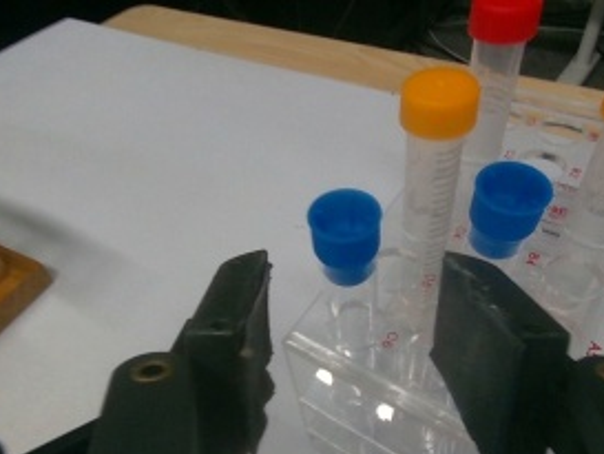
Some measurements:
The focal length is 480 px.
Operator: In a horizontally flipped copy of this photo, which side of the blue cap at 344,213 would the red cap at 507,25 be on: right or left?
Robot: Left
Operator: If the image is split into two equal columns numbered 0 and 1 from the right, which holds the red cap at 507,25, column 0 or column 1?
Robot: Column 0
